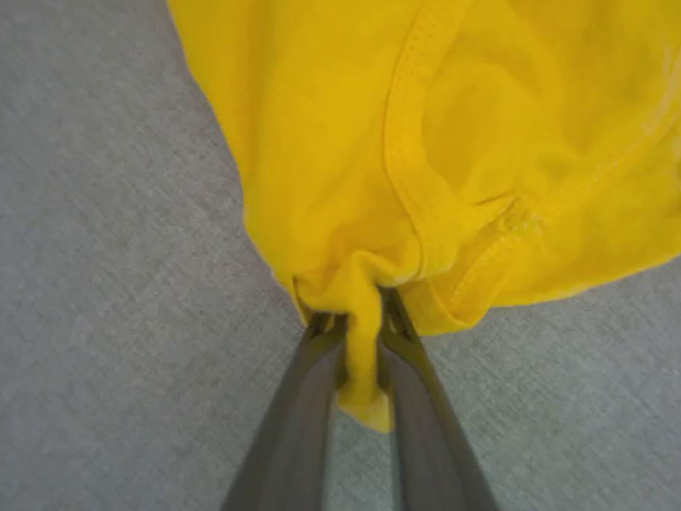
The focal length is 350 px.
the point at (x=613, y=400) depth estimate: 101 mm
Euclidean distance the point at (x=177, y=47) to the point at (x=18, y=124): 56 mm
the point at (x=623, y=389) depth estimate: 101 mm
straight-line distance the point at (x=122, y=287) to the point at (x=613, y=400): 150 mm
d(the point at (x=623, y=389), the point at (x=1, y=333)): 192 mm
